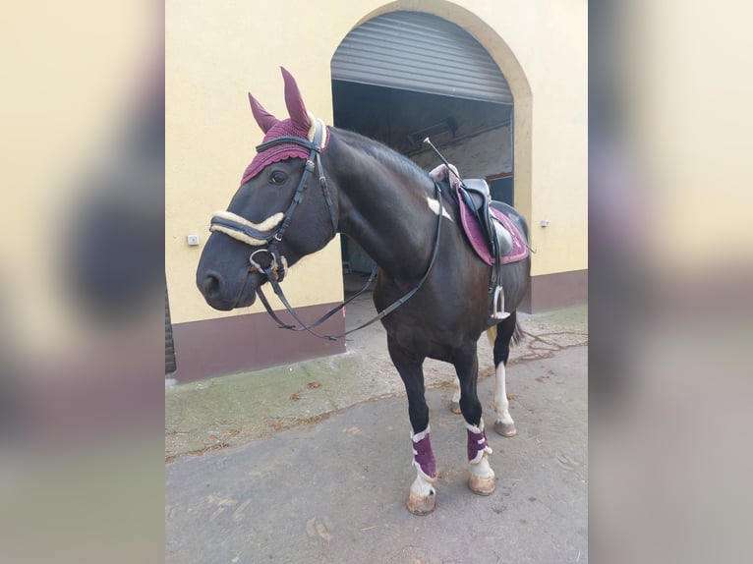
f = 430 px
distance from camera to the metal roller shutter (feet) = 16.2
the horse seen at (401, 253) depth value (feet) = 6.4
